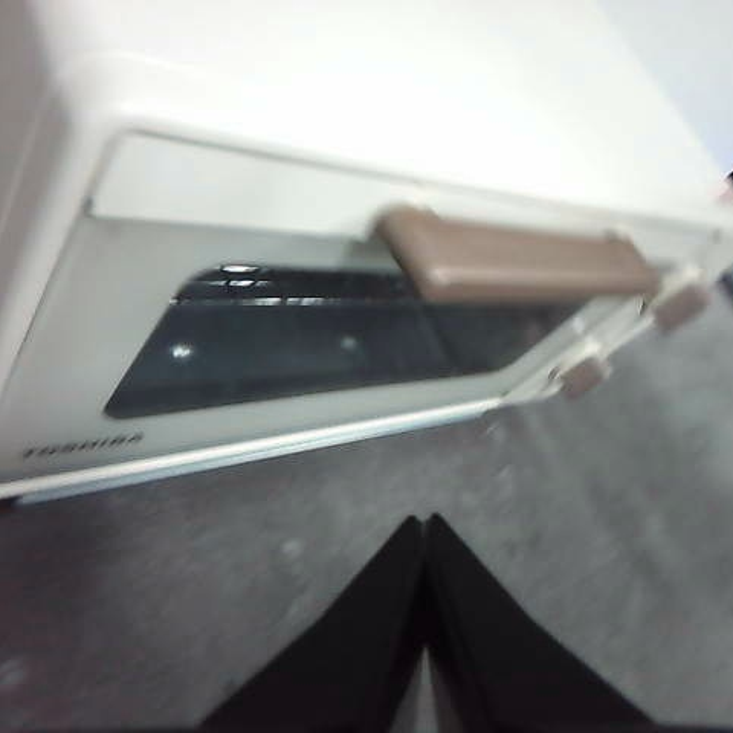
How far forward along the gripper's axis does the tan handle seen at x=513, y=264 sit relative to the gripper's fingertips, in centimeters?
10.3 centimeters
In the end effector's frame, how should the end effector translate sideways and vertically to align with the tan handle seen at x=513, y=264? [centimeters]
Right by 2.6 centimeters, up by 2.6 centimeters
